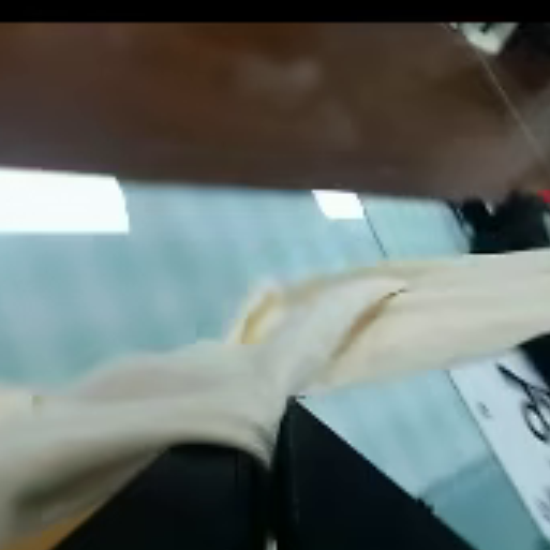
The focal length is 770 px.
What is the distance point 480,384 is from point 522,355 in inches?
6.90

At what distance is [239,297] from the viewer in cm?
79.1

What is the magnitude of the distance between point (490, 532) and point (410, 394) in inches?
7.18

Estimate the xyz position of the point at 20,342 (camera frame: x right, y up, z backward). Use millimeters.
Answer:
(-196, -52, -594)

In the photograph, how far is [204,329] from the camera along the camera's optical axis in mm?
735

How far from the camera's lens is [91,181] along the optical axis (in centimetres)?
73.7

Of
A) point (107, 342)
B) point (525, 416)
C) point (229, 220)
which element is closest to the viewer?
point (107, 342)

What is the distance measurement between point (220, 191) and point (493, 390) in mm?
492

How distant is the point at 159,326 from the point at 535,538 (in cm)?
56.2

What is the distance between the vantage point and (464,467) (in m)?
0.915

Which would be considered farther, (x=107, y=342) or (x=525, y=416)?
(x=525, y=416)

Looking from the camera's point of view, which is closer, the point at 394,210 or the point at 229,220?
the point at 229,220

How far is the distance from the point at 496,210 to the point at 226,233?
632 mm

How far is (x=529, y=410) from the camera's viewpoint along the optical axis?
1111 millimetres

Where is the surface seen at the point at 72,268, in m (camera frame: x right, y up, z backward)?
(-0.173, 0.005, -0.660)

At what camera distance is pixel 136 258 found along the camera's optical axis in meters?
0.717

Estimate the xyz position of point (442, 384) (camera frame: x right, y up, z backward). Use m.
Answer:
(0.213, -0.139, -0.979)

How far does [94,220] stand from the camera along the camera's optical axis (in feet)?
2.341

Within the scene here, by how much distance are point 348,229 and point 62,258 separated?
45.0 cm

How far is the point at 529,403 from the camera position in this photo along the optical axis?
112.0 cm

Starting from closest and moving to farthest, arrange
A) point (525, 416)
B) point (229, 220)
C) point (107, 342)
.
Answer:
1. point (107, 342)
2. point (229, 220)
3. point (525, 416)

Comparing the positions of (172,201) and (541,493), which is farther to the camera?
(541,493)

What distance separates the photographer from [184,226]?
786 mm
